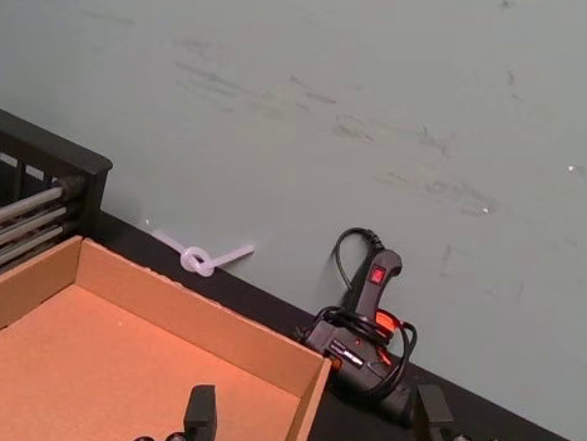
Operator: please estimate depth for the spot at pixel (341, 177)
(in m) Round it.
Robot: 0.39 m
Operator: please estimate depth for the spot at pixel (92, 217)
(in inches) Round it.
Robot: 14 in
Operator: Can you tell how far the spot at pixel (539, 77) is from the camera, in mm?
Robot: 333 mm
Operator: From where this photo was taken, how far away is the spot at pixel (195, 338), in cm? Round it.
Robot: 35 cm
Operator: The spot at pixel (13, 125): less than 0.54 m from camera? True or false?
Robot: True
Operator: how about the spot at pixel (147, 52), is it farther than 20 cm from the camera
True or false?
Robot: True
